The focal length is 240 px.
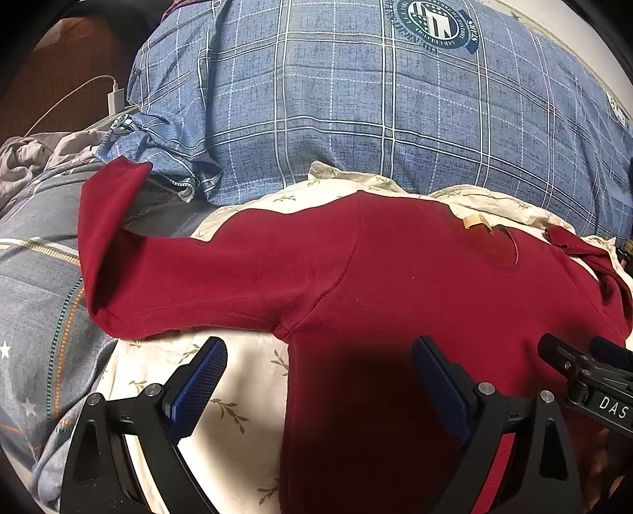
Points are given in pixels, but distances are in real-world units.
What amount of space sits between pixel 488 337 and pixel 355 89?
34.0 centimetres

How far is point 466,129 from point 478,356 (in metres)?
0.322

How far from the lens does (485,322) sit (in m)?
0.150

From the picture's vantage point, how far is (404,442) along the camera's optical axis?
0.334 feet

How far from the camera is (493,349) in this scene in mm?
135

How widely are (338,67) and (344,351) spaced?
14.29 inches

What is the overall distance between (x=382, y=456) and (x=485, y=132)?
418 mm

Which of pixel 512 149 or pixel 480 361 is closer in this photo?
pixel 480 361

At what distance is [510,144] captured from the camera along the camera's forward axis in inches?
10.42

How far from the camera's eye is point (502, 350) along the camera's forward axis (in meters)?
0.134

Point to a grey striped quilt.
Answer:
(40, 297)

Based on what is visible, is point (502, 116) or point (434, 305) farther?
point (502, 116)

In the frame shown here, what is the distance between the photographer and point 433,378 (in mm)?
87

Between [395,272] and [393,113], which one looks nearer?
[395,272]

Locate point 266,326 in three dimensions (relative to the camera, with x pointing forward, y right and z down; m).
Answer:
(0.162, -0.036, 0.039)

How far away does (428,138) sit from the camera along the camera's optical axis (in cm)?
29.4

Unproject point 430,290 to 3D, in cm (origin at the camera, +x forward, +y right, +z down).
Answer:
(17.3, 8.5, 1.6)

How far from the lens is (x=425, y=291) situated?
172 millimetres
